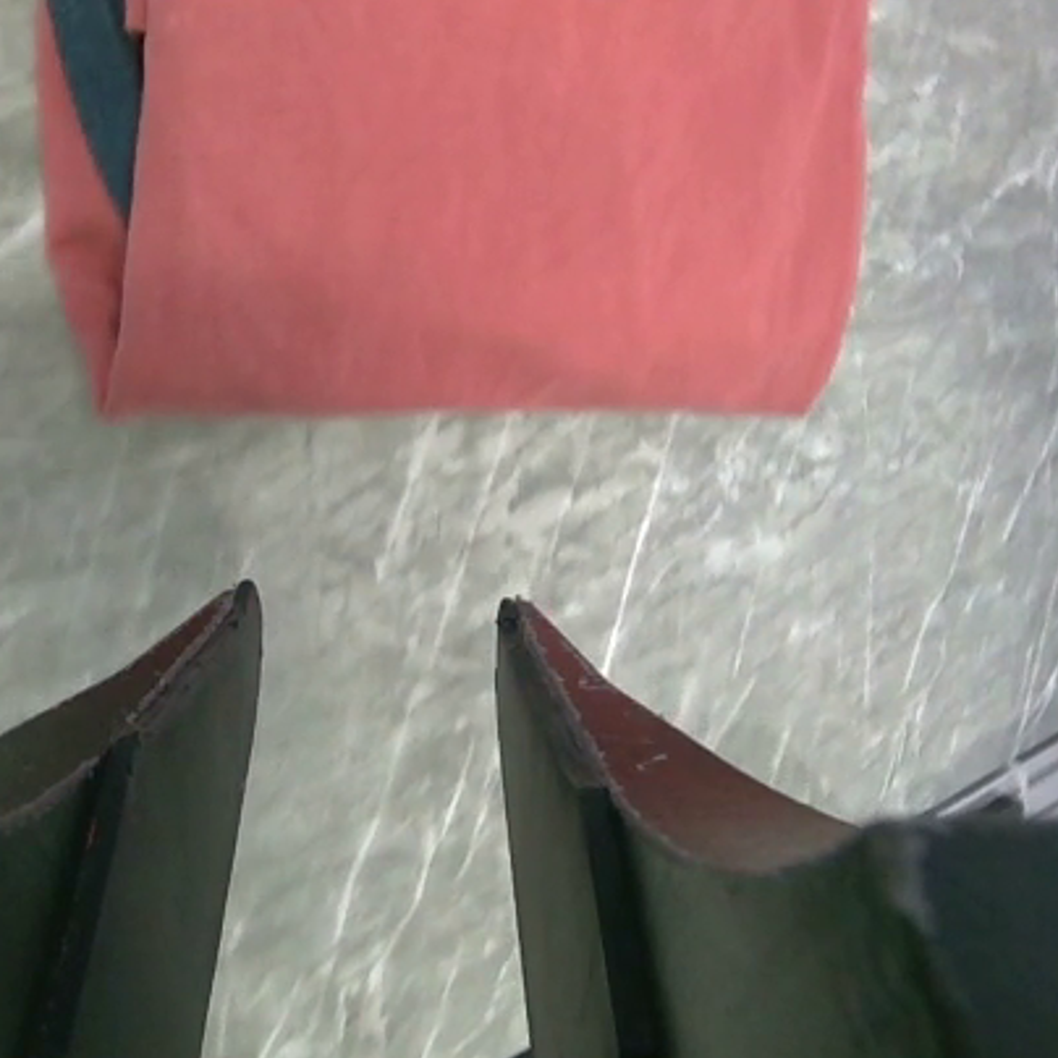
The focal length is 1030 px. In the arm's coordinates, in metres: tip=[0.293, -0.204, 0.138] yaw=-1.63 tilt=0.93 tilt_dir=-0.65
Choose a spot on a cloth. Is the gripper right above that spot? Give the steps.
Cloth: at (501, 137)
Where the gripper would land: (87, 503)
Offset right in the image ≈ 0.101 m
Offset up in the image ≈ 0.092 m
Image right, in the arm's axes = (cos(yaw), sin(yaw)) = (cos(-1.63), sin(-1.63)) = (-0.059, -0.998)
Image up, in the arm's axes = (-sin(yaw), cos(yaw)) = (0.998, -0.059)
Move = offset right * image right + offset up * image up = 0.101 * (-0.059, -0.998) + 0.092 * (0.998, -0.059) = (0.086, -0.106) m
New position = tip + move = (0.293, -0.204) + (0.086, -0.106) = (0.379, -0.310) m
Distance to move = sqrt(0.086^2 + (-0.106)^2) = 0.136 m
Lined up (within 0.02 m)? 0.136 >= 0.02, so no
